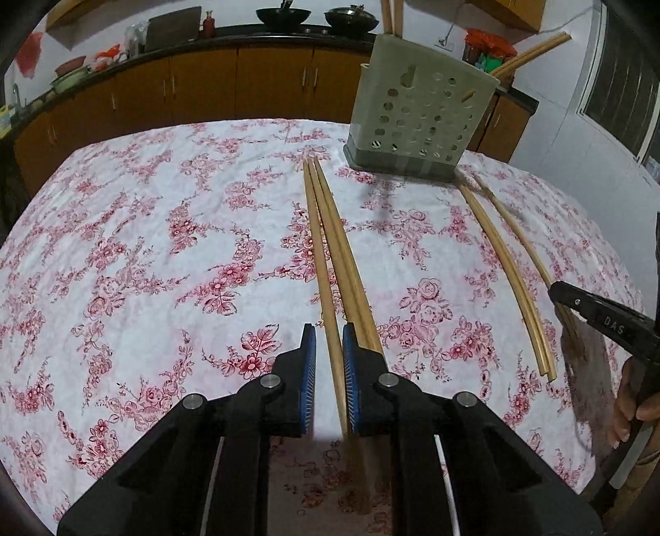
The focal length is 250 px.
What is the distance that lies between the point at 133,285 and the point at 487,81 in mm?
343

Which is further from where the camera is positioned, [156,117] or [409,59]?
[156,117]

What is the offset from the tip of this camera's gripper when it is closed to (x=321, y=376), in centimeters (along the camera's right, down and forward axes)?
(-0.4, 1.9, -1.2)

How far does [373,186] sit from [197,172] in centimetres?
17.3

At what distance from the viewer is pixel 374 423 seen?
0.065 m

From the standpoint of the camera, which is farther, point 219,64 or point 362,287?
point 219,64

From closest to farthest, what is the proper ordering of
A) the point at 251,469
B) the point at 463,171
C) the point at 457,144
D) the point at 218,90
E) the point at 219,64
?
1. the point at 251,469
2. the point at 457,144
3. the point at 463,171
4. the point at 219,64
5. the point at 218,90

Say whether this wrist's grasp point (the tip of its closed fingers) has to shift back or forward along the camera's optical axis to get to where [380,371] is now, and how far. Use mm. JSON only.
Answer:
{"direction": "back", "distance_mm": 44}

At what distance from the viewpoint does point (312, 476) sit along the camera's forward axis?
86 millimetres

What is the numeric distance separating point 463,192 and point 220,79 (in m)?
1.319

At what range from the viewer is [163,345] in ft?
0.367

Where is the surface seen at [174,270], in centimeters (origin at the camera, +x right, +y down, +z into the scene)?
(-10.0, 0.2, 14.2)

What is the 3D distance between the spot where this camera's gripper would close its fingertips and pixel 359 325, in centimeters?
1.9

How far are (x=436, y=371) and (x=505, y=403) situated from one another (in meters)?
0.058

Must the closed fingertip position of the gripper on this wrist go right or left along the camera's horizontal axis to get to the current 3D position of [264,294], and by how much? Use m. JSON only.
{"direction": "left", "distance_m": 0.037}

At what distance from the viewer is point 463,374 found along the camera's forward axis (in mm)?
127

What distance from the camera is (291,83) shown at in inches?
41.25

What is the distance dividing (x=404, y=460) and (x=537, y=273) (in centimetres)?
24.9

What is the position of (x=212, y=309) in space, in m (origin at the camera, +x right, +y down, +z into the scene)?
(-0.066, 0.023, 0.132)

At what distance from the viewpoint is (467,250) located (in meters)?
0.196

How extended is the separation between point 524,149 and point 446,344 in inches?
79.65

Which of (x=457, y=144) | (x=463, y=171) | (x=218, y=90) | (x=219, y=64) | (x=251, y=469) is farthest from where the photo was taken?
(x=218, y=90)

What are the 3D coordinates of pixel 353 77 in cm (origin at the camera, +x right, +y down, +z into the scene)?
(12.6, -99.1, 105.3)

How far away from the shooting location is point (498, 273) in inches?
7.32

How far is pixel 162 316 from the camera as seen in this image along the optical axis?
122 millimetres

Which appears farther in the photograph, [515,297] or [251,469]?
[515,297]

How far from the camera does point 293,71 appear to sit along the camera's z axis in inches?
39.04
